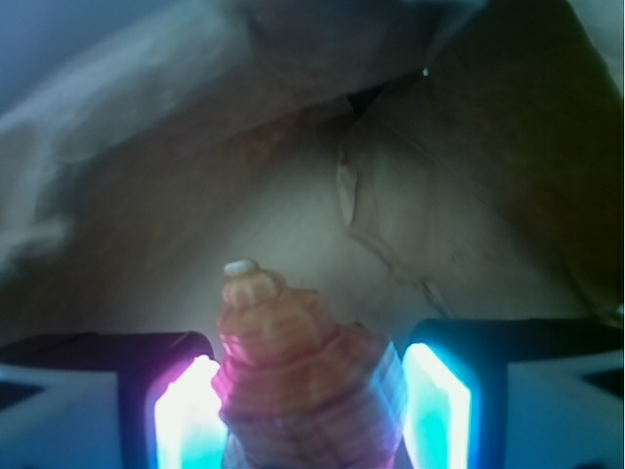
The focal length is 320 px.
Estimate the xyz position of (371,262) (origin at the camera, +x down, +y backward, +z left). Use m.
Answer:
(0.010, -0.145, -0.034)

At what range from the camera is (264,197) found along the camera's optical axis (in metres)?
0.147

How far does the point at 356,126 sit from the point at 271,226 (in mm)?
62

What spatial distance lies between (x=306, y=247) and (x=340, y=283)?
2.2 cm

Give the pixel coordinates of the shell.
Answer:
(309, 377)

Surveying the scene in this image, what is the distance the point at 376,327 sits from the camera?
0.142 meters

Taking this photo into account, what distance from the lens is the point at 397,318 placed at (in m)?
0.143

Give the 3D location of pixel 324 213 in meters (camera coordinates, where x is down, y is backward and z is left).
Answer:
(-0.012, -0.147, -0.013)

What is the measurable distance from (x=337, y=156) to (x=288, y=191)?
0.028 metres

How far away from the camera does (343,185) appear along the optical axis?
0.148 m

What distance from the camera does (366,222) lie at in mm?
146

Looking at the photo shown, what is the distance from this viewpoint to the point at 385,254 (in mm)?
145

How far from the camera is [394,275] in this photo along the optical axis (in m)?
0.144

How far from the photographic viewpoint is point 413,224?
0.144 metres
